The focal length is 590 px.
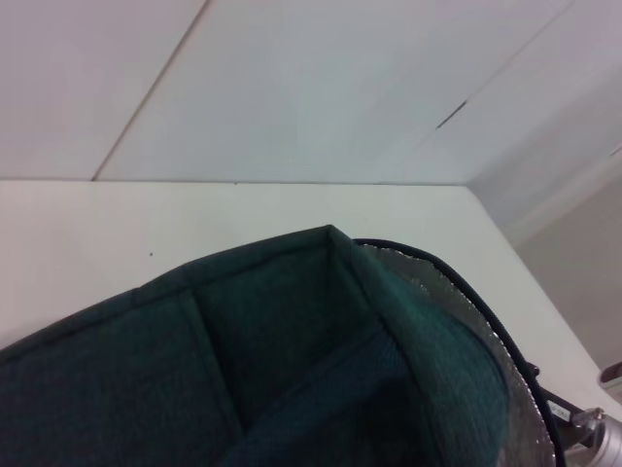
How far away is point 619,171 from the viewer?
1.34 m

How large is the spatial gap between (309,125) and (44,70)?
0.785 ft

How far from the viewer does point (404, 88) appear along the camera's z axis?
0.54 metres

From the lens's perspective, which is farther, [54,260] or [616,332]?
[616,332]

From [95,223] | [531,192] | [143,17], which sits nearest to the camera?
[143,17]

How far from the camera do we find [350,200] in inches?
26.13

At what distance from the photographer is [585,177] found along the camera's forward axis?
1.23m

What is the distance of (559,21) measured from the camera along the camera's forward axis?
569 mm

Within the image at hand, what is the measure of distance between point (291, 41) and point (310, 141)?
5.77 inches

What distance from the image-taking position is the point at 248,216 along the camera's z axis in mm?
530

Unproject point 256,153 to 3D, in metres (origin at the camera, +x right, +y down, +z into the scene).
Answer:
(-0.042, -0.073, 0.518)

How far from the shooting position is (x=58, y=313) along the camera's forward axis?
0.36 metres

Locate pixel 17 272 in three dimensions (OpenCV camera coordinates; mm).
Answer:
(-171, 22, 357)

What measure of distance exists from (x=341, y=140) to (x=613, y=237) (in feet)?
3.62

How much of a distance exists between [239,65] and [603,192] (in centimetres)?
126.5

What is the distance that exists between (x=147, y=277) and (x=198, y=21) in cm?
17.4

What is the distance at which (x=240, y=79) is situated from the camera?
1.376 feet

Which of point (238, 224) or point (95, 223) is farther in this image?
point (238, 224)

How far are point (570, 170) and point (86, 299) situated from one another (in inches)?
38.92

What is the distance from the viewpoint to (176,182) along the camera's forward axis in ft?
1.63

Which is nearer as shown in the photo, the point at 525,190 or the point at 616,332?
the point at 525,190

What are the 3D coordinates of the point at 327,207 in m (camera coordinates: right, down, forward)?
(0.024, -0.030, 0.625)

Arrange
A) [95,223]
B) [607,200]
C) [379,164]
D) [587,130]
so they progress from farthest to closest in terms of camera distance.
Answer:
[607,200]
[587,130]
[379,164]
[95,223]
